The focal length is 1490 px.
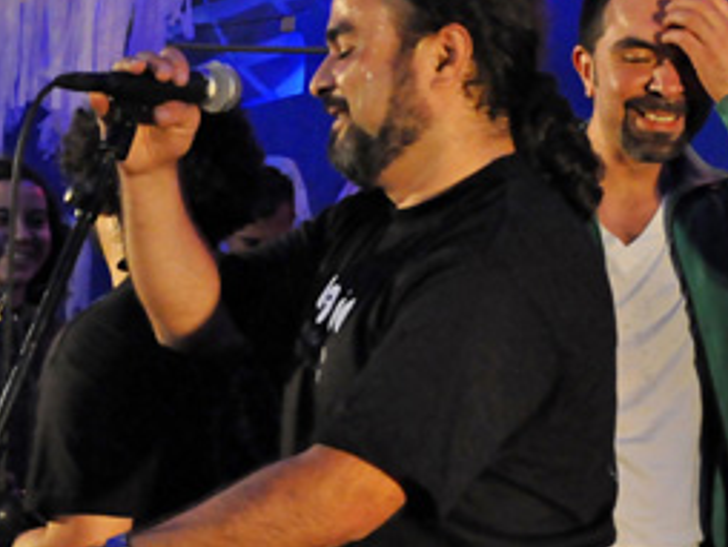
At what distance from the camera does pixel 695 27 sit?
6.95ft

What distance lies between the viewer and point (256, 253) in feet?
6.68

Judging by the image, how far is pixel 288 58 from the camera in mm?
9947

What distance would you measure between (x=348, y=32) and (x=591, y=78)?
2.68ft

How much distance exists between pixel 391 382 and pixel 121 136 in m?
0.42

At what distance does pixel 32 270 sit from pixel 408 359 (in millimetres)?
2067

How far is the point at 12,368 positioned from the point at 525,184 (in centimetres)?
58

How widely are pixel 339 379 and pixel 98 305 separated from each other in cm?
63

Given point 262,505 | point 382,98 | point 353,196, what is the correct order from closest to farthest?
point 262,505
point 382,98
point 353,196

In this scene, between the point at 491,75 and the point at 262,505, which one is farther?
the point at 491,75

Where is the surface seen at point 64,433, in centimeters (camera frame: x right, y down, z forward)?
(-42, 22, 204)

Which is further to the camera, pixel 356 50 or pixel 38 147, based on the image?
pixel 38 147

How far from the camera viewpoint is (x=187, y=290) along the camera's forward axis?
1959mm

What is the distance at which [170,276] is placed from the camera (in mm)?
1958

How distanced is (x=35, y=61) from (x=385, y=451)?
4.42 m

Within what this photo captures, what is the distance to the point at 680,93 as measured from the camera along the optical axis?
2385 mm

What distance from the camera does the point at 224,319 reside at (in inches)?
78.7

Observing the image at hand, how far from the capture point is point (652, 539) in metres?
2.30

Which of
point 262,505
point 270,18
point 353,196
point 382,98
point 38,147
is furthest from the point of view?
point 270,18

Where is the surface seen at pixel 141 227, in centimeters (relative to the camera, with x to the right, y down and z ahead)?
(-29, -6, 194)

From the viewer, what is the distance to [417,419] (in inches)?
55.5

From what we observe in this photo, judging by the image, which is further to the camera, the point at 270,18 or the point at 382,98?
the point at 270,18

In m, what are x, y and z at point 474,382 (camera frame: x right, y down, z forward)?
(0.10, 0.11, 1.44)
